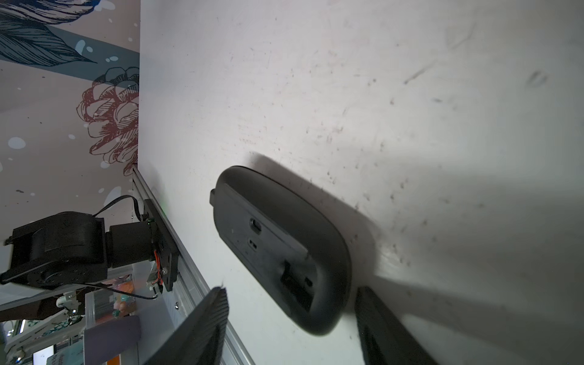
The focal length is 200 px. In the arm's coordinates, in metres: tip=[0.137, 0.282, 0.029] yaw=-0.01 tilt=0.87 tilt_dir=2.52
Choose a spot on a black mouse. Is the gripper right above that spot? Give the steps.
Black mouse: at (281, 246)
Spot straight below the gripper: (296, 296)
Error right in the picture ≈ -0.007 m
Error up in the picture ≈ 0.021 m
Picture right, in the arm's axes = (cos(yaw), sin(yaw)) = (cos(-0.01), sin(-0.01)) = (1.000, -0.010)
Picture up, in the arm's axes = (-sin(yaw), cos(yaw)) = (0.010, 1.000)
Move = error right × picture right + error up × picture up = -0.007 × (1.000, -0.010) + 0.021 × (0.010, 1.000) = (-0.007, 0.021) m
Goal = tip + move = (0.137, 0.282) + (-0.007, 0.021) = (0.130, 0.303) m
Distance to move = √((-0.007)² + 0.021²) = 0.022 m
Lined up (within 0.02 m)? 0.022 ≥ 0.02, so no
